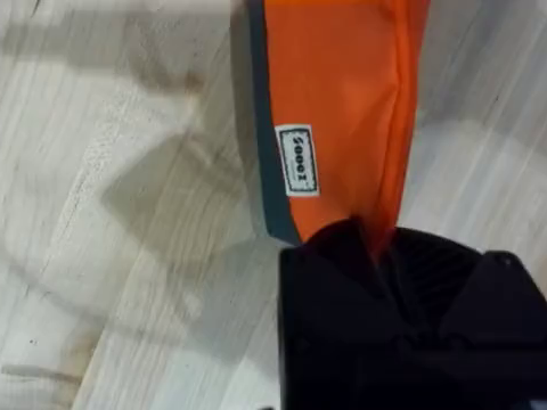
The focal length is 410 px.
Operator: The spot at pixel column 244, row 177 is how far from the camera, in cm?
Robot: 25.7 centimeters
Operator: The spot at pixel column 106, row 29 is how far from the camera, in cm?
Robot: 22.4 centimeters
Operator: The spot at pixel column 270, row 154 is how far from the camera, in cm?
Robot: 25.0 centimeters
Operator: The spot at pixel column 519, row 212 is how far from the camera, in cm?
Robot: 31.2 centimeters
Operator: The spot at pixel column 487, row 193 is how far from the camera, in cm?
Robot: 30.2 centimeters
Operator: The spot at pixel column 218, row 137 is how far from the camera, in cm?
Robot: 24.9 centimeters
